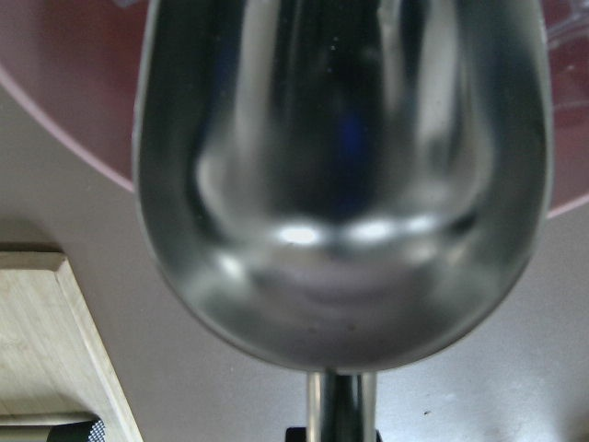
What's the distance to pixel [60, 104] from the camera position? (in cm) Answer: About 11.1 centimetres.
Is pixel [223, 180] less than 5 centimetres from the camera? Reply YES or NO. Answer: NO.
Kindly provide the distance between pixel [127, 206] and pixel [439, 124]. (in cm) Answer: About 19.6 centimetres.
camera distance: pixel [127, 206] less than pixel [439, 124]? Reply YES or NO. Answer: NO.
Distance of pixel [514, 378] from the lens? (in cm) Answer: About 36.6 centimetres.
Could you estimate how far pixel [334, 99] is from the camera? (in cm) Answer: About 8.1 centimetres.
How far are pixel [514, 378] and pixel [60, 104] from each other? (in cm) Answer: About 39.4 centimetres.
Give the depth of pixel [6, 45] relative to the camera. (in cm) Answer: About 10.0 centimetres.
